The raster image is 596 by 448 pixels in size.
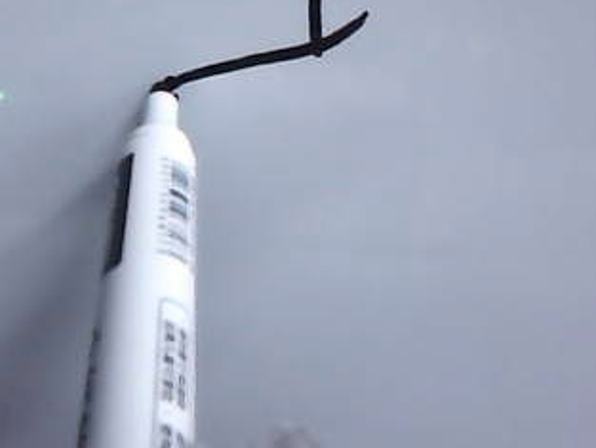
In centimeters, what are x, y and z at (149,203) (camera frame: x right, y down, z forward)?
(-2.5, -0.3, 14.5)

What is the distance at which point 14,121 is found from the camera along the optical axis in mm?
197

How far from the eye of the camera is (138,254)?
13.6 cm

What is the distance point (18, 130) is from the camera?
0.649ft

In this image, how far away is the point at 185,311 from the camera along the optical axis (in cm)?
13.4

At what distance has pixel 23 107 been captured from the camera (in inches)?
7.73

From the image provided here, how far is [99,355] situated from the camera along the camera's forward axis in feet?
0.406

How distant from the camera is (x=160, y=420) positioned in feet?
0.374

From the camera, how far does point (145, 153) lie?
0.155 metres

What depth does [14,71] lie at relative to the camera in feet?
0.638
